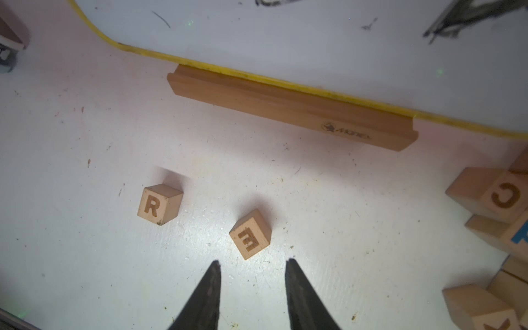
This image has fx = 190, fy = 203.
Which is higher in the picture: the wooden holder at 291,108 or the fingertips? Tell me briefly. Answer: The wooden holder at 291,108 is higher in the picture.
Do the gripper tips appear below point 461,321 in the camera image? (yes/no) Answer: No.
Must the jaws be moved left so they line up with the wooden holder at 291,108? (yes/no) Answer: No
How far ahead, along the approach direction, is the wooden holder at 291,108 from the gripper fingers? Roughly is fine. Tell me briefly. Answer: 9 cm forward.
